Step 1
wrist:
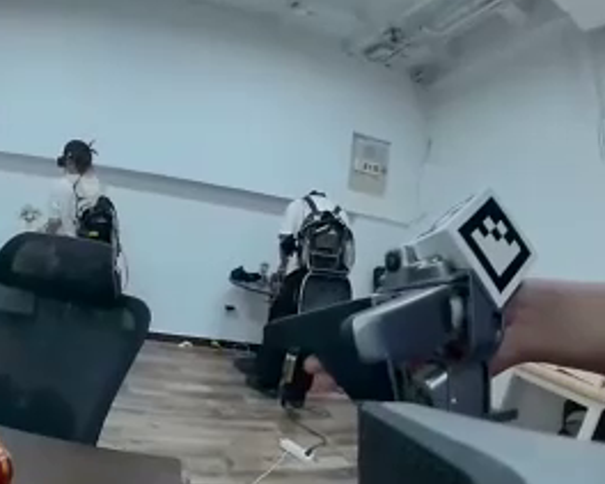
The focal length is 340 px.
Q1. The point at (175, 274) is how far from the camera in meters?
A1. 2.91

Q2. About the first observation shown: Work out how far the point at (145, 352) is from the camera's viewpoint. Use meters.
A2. 2.62

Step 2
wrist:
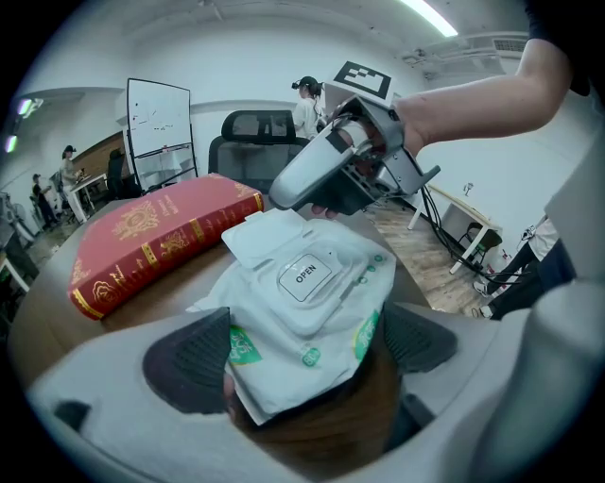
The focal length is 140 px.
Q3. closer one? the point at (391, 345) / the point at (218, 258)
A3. point at (391, 345)

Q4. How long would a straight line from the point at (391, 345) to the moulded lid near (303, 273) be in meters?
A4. 0.10

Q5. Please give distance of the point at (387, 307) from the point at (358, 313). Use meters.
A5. 0.03

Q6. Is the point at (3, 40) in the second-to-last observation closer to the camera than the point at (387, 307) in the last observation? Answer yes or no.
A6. No

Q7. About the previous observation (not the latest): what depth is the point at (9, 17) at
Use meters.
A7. 1.94

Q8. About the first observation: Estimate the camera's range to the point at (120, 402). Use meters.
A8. 1.77

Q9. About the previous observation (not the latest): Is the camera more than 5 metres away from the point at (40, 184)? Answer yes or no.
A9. No

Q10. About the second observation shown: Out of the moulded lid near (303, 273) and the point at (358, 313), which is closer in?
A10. point at (358, 313)

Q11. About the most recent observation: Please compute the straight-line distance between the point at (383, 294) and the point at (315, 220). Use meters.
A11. 0.12

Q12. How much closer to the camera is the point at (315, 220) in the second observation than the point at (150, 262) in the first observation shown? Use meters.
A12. 2.60

